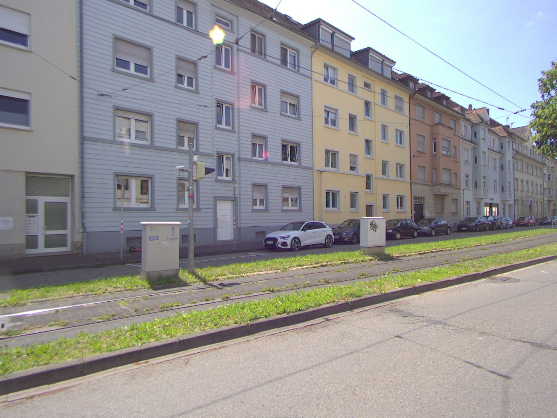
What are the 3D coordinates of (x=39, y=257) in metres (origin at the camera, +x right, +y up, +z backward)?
(-9.20, -1.79, -13.35)

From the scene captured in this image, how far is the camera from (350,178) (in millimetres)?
27566

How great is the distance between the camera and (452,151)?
42.2m

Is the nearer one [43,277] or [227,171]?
[43,277]

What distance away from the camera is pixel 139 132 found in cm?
1688

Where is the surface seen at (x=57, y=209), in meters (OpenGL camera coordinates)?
(-9.40, -0.04, -14.71)

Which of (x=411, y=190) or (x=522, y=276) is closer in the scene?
(x=522, y=276)

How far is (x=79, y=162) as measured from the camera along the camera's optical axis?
14.6 m

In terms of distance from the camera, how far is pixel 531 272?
8993 millimetres

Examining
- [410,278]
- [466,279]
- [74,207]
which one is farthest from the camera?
[74,207]

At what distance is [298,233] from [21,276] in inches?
430

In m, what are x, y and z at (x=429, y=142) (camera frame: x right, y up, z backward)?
(16.61, 7.04, -37.49)

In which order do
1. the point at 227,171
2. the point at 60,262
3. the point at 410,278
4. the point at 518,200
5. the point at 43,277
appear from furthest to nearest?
the point at 518,200
the point at 227,171
the point at 60,262
the point at 43,277
the point at 410,278

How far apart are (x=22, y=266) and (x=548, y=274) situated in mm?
15765

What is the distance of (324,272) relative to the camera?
9556 mm

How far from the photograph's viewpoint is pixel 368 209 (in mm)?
29848

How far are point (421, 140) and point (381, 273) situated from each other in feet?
103

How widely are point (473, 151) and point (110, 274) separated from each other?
158 ft

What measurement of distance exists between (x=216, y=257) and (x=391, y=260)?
261 inches

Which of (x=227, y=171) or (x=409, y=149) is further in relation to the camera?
(x=409, y=149)

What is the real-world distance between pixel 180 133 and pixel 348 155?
47.6 ft

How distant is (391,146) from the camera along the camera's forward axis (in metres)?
32.1

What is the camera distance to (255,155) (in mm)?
21362
